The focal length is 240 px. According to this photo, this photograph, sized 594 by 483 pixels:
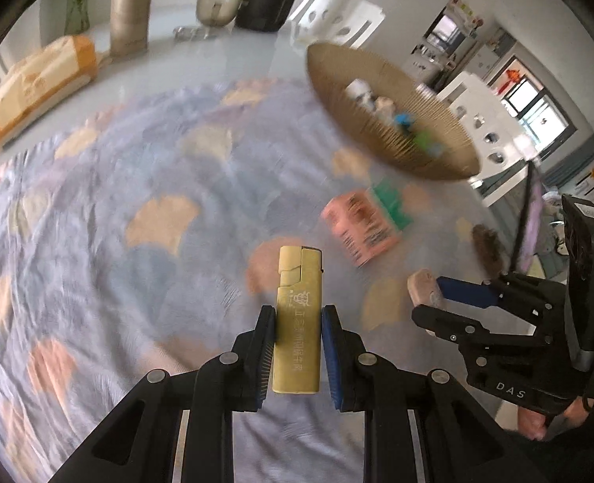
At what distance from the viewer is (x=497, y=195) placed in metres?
0.517

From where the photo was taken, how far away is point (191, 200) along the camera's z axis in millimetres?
167

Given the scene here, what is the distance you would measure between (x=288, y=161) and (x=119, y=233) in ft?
0.511

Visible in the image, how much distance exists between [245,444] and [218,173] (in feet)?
0.647

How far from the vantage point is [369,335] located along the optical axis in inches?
6.55

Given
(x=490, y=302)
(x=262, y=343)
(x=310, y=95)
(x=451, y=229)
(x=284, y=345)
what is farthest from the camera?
(x=310, y=95)

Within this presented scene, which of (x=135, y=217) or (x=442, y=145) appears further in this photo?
(x=442, y=145)

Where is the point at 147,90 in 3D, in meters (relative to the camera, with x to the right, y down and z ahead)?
(-0.177, -0.182, 0.206)

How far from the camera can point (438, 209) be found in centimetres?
27.0

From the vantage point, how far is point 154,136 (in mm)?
180

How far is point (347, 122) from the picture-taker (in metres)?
0.206

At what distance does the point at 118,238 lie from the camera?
0.135m

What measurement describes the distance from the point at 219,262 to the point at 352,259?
4.04 inches

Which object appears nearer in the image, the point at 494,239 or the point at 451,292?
the point at 451,292

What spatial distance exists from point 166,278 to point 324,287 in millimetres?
110

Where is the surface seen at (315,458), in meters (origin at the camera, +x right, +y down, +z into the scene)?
(0.013, 0.144, 0.112)

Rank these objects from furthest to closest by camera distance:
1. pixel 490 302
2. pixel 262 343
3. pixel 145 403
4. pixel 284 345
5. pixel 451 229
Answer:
pixel 451 229 → pixel 490 302 → pixel 284 345 → pixel 262 343 → pixel 145 403

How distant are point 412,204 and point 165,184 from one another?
0.250 m

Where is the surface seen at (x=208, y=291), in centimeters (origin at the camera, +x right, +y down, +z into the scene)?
(-5.6, 3.1, 14.4)

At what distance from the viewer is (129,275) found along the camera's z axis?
12.9 cm

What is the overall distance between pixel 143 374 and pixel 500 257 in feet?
1.418

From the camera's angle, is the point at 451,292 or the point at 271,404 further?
the point at 451,292

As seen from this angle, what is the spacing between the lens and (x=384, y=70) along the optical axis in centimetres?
30.9
